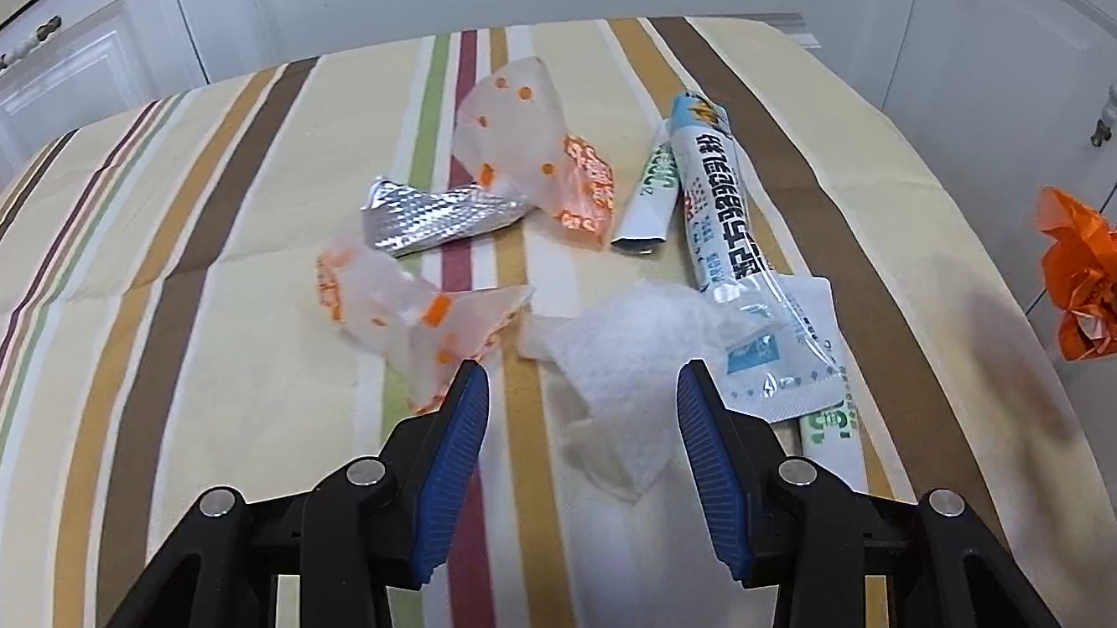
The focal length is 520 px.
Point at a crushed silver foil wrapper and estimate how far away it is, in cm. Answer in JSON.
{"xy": [403, 221], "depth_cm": 18.9}
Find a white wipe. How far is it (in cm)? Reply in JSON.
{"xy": [622, 354], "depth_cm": 12.7}
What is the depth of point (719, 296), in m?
0.156
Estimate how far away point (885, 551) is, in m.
0.062
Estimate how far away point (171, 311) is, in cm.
17.6
